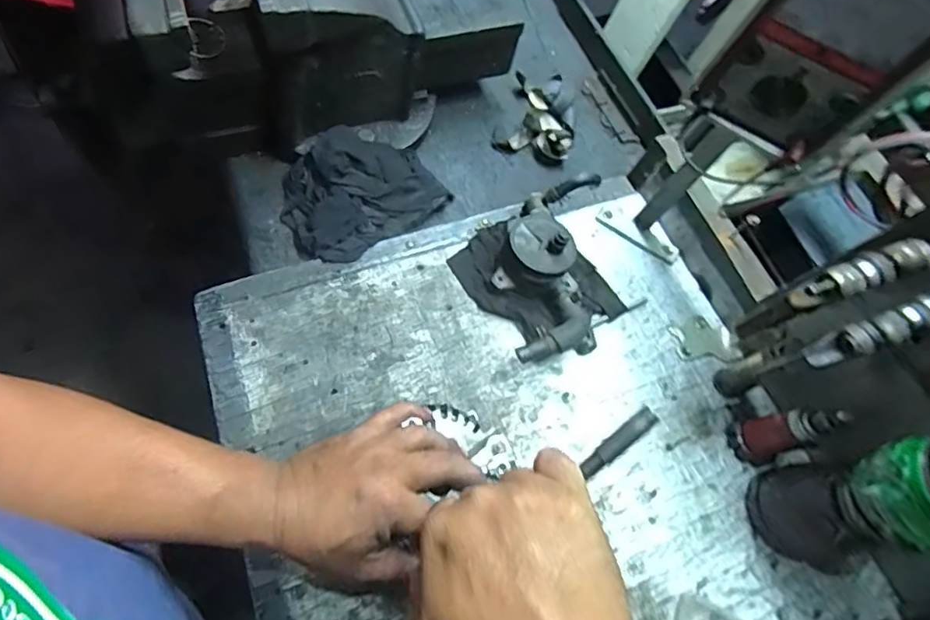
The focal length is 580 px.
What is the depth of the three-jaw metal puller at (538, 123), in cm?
83.7
